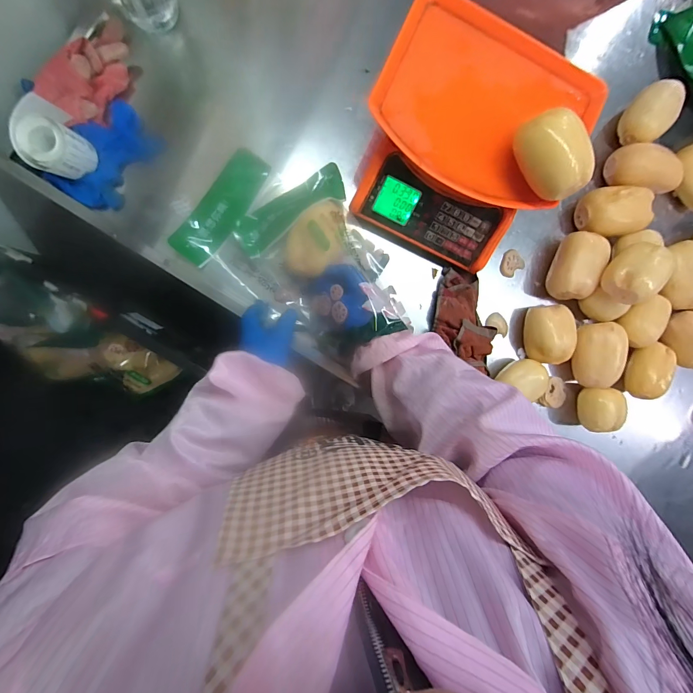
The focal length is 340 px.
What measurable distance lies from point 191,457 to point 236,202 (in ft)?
1.294

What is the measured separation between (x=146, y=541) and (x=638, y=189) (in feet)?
2.521

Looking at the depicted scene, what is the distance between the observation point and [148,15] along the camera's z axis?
49.2 centimetres

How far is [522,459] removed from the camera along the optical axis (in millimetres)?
340

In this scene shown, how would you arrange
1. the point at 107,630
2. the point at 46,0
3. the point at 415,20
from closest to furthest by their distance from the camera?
the point at 107,630 → the point at 415,20 → the point at 46,0

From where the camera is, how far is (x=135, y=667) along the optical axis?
16.2cm

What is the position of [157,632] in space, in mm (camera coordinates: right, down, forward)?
(-97, 147, 176)

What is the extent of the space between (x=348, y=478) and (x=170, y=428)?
0.207 metres

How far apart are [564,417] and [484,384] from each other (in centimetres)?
32.0

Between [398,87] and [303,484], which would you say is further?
[398,87]

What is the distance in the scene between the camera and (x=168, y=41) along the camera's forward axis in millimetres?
537

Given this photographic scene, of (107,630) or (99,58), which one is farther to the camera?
(99,58)

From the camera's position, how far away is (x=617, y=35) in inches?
22.72

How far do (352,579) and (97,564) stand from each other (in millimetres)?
164

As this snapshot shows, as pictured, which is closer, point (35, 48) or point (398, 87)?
point (398, 87)

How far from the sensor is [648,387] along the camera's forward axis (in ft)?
1.857

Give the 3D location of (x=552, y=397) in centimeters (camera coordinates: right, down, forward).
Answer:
(36.3, 8.9, 59.9)

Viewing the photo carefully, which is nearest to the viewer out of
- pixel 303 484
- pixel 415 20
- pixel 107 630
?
pixel 107 630

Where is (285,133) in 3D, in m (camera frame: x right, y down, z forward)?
(-0.254, -0.890, 1.421)

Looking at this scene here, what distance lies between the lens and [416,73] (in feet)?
1.466

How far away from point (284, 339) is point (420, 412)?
0.200 metres

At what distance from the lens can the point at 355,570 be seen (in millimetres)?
191

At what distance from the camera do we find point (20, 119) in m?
0.436
